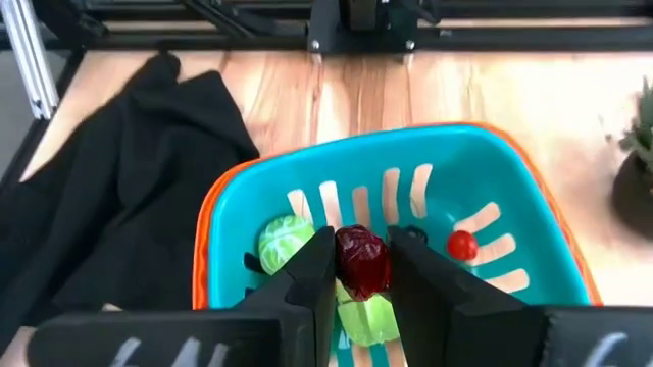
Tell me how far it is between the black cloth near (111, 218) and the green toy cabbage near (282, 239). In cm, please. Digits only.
16.7

